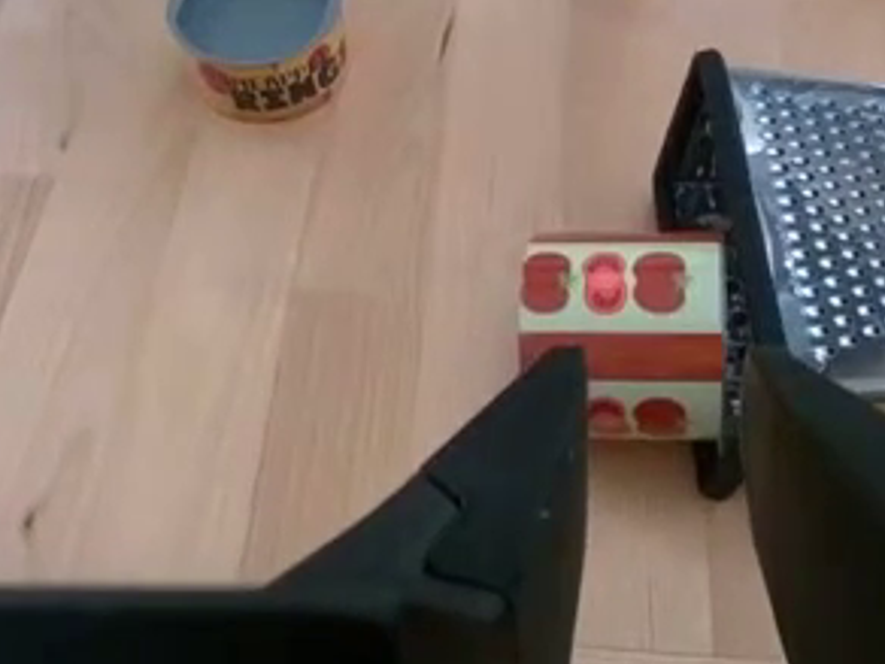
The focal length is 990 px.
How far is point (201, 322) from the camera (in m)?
0.34
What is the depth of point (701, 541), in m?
0.31
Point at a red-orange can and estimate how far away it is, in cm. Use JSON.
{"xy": [622, 325], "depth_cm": 27.4}
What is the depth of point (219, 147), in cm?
37.6
